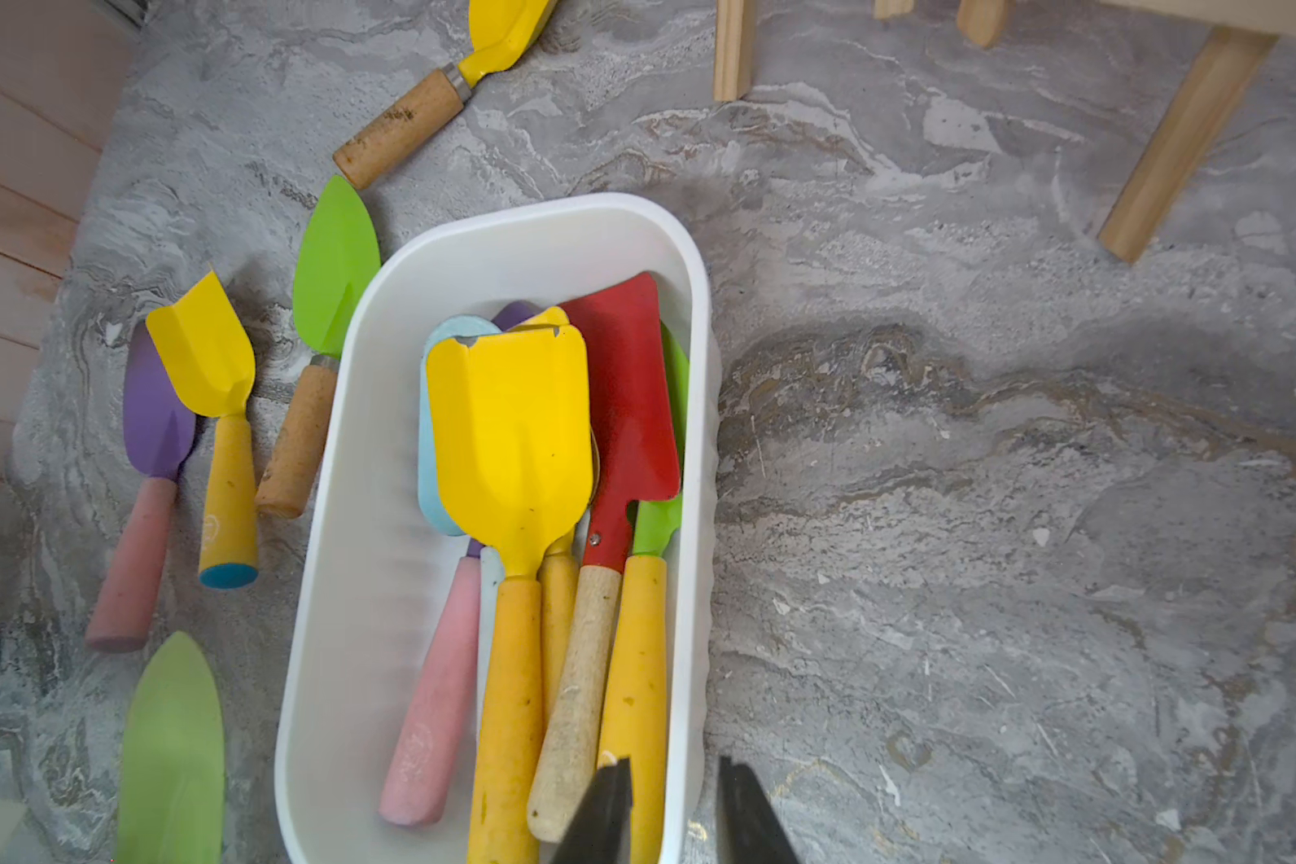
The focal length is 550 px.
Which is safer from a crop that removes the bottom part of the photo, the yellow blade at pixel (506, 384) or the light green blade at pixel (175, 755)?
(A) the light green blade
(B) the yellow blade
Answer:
B
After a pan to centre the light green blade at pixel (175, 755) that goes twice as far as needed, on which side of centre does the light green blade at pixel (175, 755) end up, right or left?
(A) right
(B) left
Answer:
A
